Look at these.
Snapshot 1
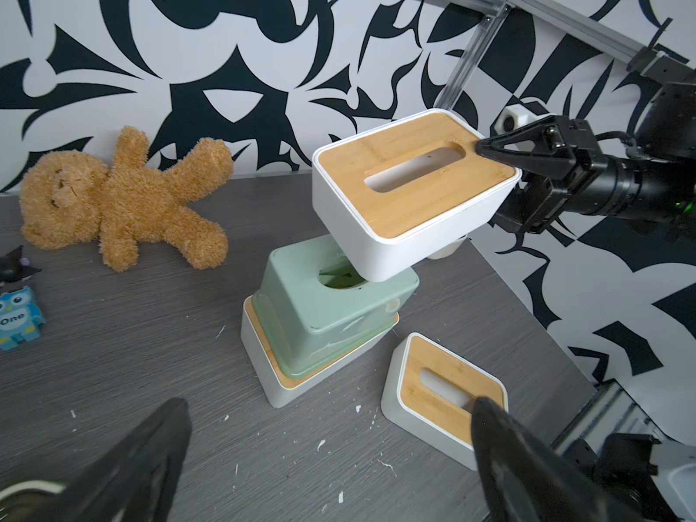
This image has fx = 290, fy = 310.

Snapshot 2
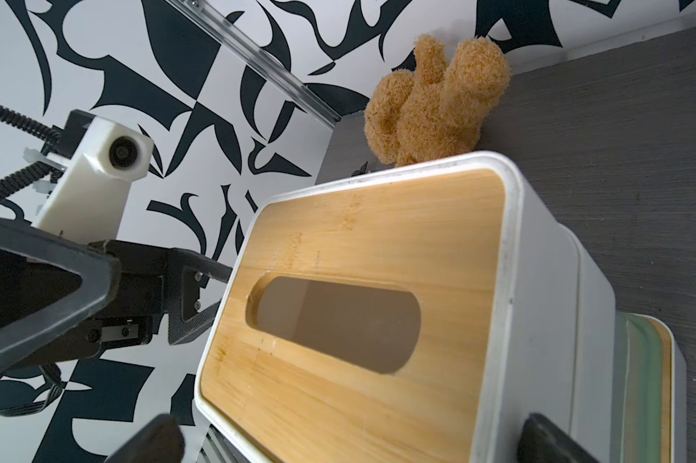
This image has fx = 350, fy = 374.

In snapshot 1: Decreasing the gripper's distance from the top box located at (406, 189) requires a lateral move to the right.
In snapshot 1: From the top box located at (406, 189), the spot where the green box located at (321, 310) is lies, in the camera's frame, 7 cm left, 11 cm down and 5 cm forward.
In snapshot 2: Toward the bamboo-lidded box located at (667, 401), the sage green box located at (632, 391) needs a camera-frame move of 3 cm right, 1 cm down and 1 cm forward.
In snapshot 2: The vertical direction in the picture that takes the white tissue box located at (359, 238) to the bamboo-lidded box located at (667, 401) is down.
